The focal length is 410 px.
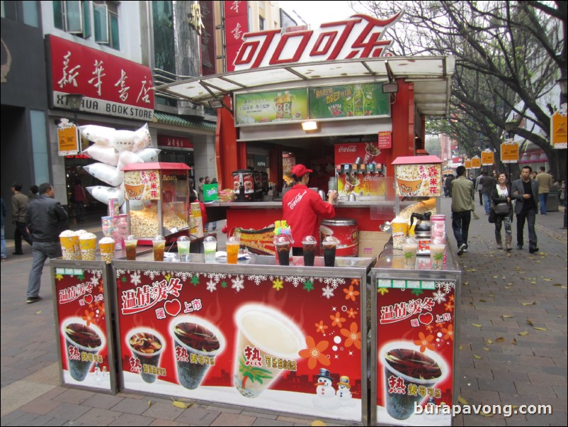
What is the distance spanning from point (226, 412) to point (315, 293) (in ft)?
3.76

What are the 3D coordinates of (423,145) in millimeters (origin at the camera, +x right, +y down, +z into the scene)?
(3870, -1891, 11445)

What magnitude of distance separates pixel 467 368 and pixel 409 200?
2137 millimetres

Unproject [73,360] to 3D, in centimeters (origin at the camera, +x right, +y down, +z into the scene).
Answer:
(-181, 126, 355)

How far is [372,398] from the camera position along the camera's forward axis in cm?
287

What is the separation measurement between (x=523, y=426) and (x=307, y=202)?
282cm

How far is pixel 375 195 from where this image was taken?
22.6ft

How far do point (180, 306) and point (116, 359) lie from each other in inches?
31.8

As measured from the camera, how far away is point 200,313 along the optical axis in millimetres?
3193

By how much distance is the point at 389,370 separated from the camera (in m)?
2.82

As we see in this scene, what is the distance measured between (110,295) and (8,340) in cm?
107

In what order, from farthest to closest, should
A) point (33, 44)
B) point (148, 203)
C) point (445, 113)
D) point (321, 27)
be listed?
1. point (445, 113)
2. point (321, 27)
3. point (148, 203)
4. point (33, 44)

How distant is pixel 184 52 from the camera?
6.65 metres

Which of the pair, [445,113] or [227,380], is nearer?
[227,380]

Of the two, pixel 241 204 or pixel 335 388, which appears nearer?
pixel 335 388

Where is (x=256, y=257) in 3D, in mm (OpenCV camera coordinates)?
(-255, 404, 3773)

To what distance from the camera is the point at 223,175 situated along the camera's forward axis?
8.24 metres

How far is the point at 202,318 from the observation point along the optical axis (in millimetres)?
3189

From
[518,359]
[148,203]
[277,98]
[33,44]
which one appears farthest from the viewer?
[277,98]

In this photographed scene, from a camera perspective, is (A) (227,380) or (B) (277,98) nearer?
(A) (227,380)

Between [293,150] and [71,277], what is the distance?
25.8 ft

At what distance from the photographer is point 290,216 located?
15.5ft

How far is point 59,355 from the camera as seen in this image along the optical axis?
3.56m
